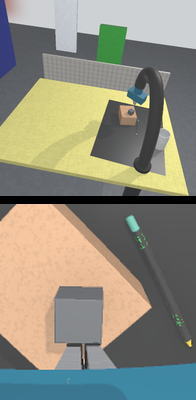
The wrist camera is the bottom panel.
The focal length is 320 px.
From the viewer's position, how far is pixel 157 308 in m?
0.300

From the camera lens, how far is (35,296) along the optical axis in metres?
0.225

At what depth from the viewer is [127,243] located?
280 mm

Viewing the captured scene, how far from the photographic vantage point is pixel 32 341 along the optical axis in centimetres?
23.6
